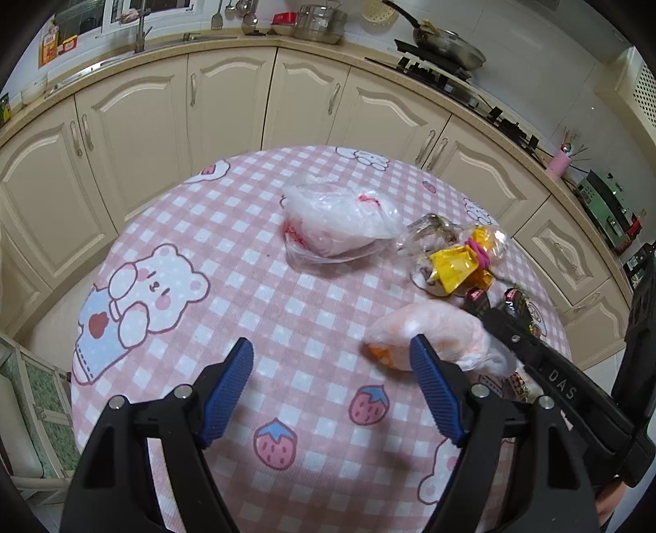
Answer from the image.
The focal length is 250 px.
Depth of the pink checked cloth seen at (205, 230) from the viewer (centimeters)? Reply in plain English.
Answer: Relative to the camera, the pink checked cloth seen at (205, 230) sits at a depth of 19.4cm.
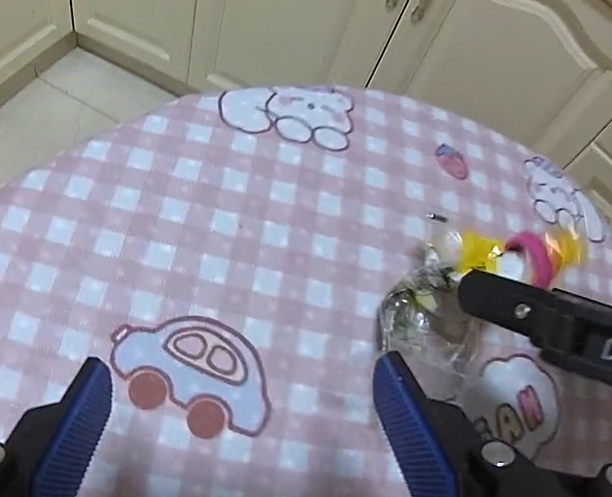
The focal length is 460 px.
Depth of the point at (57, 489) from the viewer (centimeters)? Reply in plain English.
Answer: Relative to the camera, the point at (57, 489) sits at a depth of 7.0cm.
